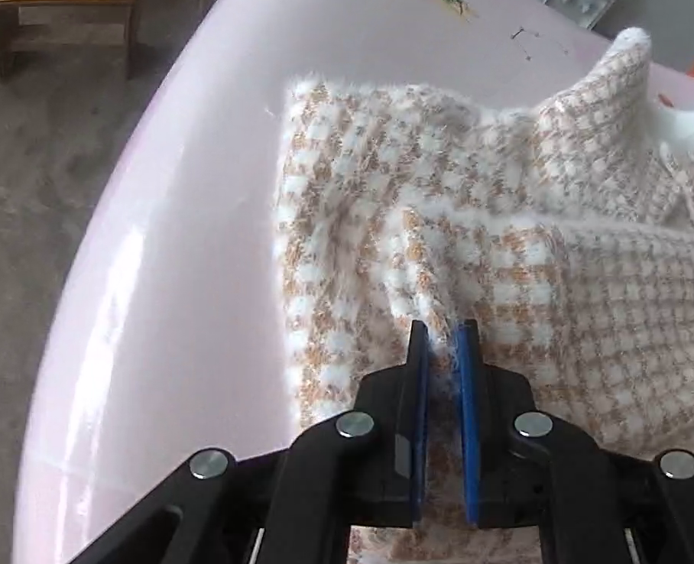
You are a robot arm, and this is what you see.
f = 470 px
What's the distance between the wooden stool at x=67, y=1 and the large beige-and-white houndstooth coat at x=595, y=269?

Approximately 0.857 m

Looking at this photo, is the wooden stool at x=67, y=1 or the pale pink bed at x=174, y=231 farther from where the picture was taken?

The wooden stool

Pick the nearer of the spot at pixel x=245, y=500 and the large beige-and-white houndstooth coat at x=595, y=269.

The spot at pixel x=245, y=500

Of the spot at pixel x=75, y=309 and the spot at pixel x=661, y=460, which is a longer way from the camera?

The spot at pixel x=75, y=309

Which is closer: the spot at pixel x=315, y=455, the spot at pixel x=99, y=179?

The spot at pixel x=315, y=455

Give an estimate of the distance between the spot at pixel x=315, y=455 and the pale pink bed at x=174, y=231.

Approximately 0.110 m

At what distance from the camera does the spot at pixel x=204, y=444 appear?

Approximately 0.133 m

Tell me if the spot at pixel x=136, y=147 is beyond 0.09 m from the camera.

Yes

